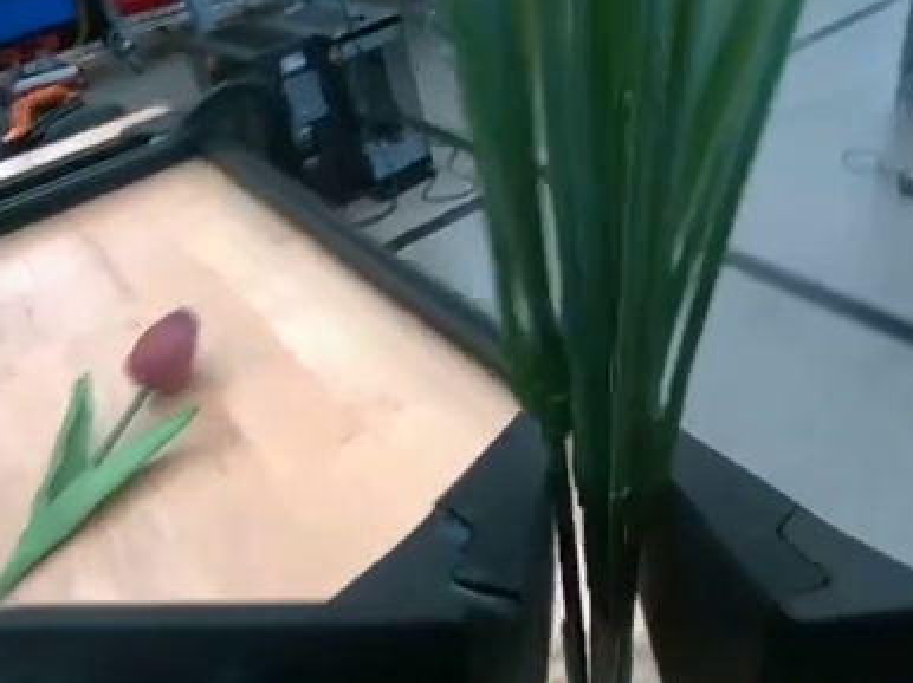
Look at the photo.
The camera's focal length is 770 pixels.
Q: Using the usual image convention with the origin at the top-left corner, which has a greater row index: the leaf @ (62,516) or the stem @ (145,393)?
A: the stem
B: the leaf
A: B
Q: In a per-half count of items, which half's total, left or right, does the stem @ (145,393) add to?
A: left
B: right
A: A
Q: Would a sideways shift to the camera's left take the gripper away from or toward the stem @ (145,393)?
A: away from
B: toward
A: B
